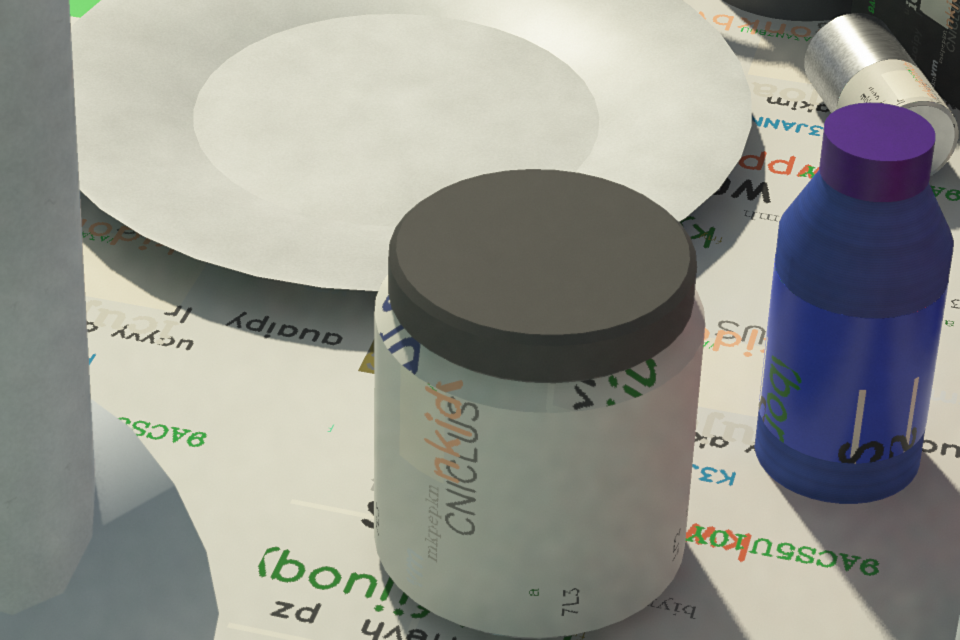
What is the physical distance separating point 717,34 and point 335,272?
0.656 feet

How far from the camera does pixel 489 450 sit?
66.9 centimetres

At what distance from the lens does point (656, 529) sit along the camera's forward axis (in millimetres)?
701

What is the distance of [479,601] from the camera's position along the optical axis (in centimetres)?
70.0

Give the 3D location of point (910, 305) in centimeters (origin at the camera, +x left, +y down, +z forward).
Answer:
(-11.7, -0.4, 72.3)

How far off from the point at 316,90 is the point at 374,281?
0.13 metres

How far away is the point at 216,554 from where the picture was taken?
737mm

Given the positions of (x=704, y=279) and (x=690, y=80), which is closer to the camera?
(x=704, y=279)

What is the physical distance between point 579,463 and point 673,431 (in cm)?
3.0

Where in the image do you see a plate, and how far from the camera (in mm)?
[384, 116], 919 mm

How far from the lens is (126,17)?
0.95m

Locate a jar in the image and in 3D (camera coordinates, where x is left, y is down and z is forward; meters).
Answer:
(535,402), at (-0.014, 0.020, 0.660)

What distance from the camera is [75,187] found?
1.548 ft

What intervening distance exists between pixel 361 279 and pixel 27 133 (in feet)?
1.24

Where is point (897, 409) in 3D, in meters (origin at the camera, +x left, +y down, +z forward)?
(-0.117, 0.025, 0.745)

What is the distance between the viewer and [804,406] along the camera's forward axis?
2.450ft

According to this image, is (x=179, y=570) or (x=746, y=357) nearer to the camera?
(x=179, y=570)

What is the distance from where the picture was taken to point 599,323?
0.66 m

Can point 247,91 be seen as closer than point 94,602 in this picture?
No
